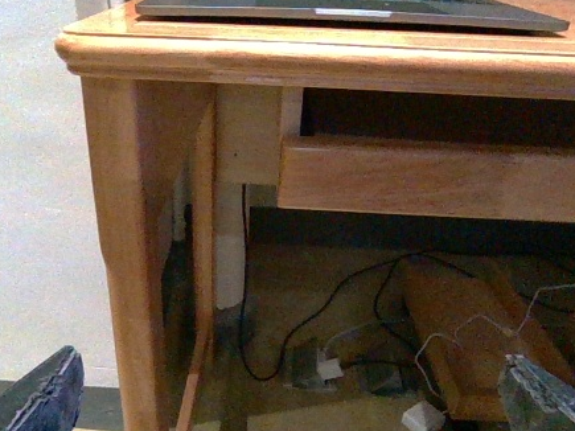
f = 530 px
**Would a 0.4 meters advance of the TCP along its approach vector fall short of the square desk leg at (146,126)?**
No

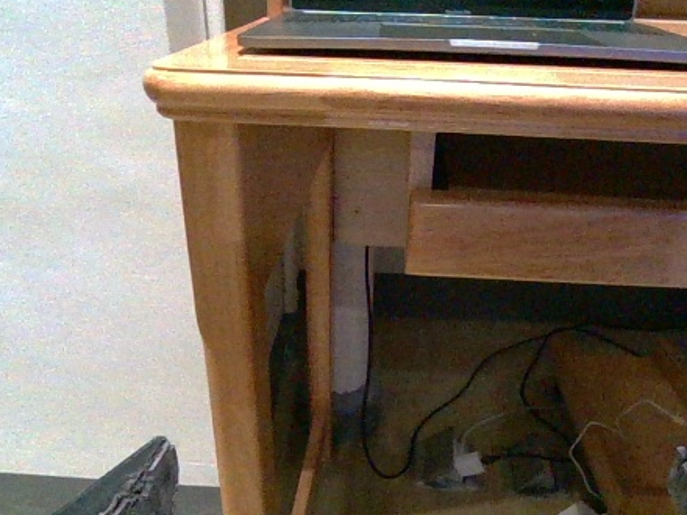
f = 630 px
**Would a 0.7 meters advance of the TCP along its approach vector fall short of the square desk leg?**
No

